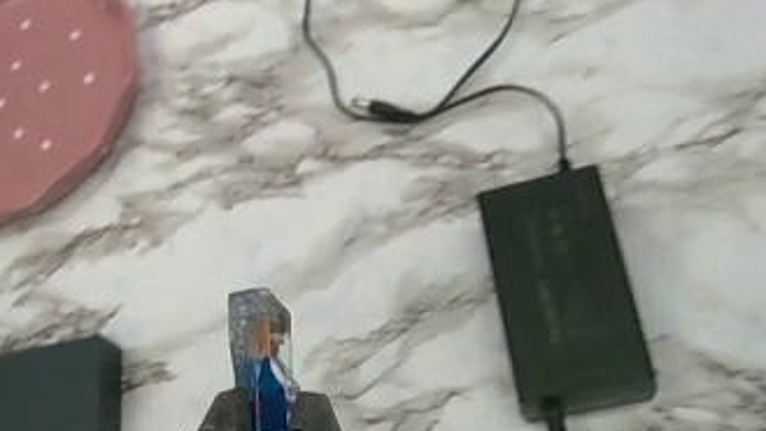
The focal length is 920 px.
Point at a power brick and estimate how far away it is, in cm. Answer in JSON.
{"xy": [564, 290], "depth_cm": 39.8}
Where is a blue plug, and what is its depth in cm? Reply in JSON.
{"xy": [259, 336], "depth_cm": 14.9}
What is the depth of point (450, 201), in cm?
47.3
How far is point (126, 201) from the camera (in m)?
0.54
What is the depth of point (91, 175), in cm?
55.5
